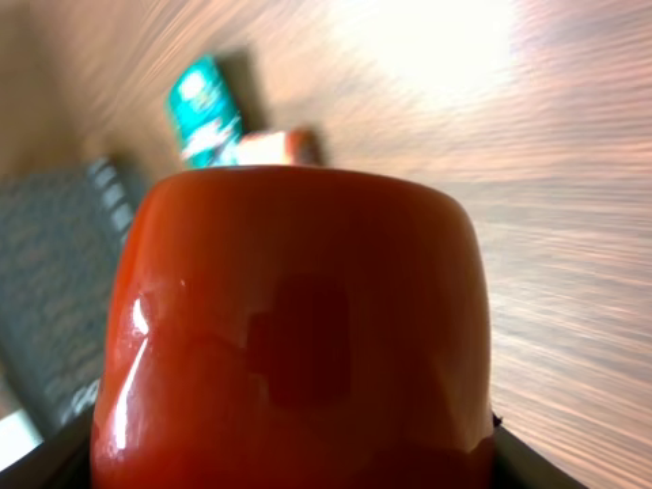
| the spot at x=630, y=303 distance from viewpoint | 18.4 cm |
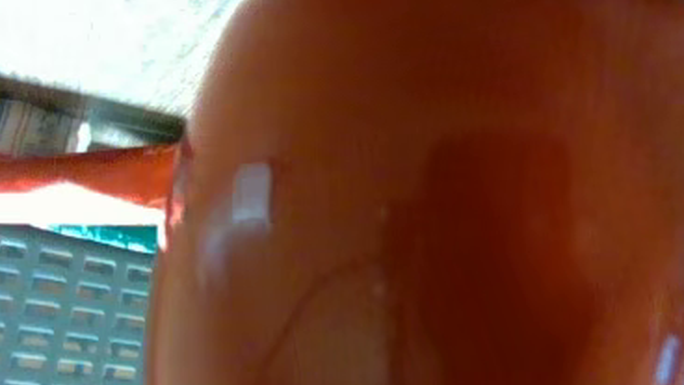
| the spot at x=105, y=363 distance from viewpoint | 54.5 cm |
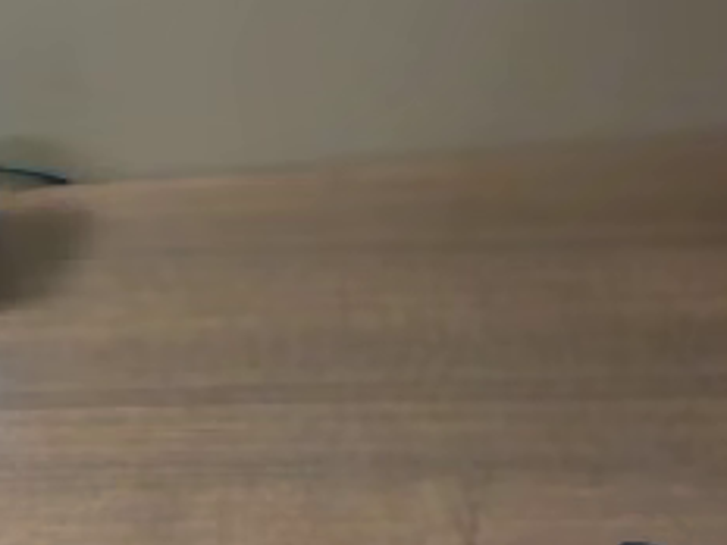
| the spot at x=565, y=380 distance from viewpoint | 44.2 cm |
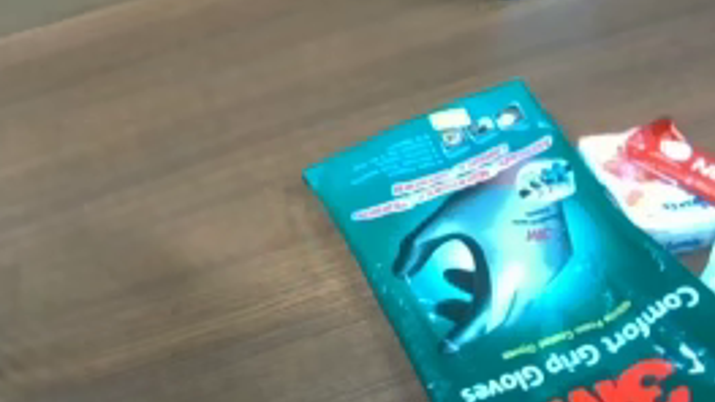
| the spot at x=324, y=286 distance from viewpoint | 46.3 cm |
